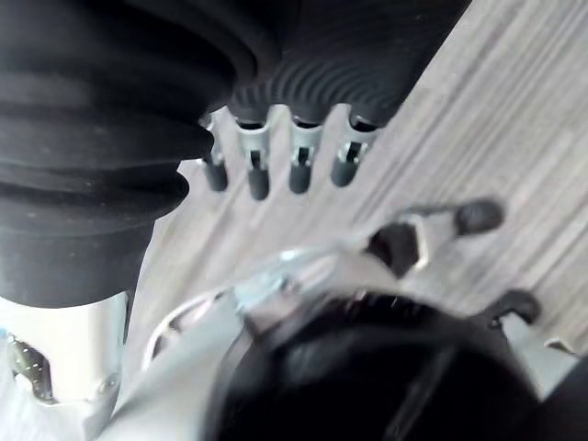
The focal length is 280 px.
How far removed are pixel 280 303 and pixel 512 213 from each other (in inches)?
18.91

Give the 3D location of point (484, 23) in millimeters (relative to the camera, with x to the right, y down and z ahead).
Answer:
(339, -361, 468)

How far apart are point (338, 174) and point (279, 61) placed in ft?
0.438

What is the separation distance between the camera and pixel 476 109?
1.553ft

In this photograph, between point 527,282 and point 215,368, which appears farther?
point 527,282

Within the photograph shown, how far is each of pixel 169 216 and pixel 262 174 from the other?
56.6cm

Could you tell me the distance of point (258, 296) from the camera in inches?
7.22

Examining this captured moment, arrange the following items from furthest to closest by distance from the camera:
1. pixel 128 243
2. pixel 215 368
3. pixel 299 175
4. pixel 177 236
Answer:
1. pixel 177 236
2. pixel 299 175
3. pixel 215 368
4. pixel 128 243

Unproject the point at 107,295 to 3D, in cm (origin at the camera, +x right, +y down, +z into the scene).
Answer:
(-6.5, 2.2, 10.0)

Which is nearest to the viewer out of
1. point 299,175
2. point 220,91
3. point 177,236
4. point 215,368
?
point 220,91

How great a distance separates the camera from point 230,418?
112 millimetres

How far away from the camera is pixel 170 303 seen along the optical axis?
0.682 meters

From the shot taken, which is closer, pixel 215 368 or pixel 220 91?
pixel 220 91

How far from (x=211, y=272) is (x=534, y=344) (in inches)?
22.32

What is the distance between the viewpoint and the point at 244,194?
24.27 inches

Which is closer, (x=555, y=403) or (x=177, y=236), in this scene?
(x=555, y=403)

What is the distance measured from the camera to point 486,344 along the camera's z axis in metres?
0.139

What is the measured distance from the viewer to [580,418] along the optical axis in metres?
0.077

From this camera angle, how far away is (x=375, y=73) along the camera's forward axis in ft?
0.283

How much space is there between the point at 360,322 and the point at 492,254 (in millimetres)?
446

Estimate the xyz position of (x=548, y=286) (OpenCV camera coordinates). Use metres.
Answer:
(0.421, 0.085, 0.443)

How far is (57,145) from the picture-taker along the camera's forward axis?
44 mm

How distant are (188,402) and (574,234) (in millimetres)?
592
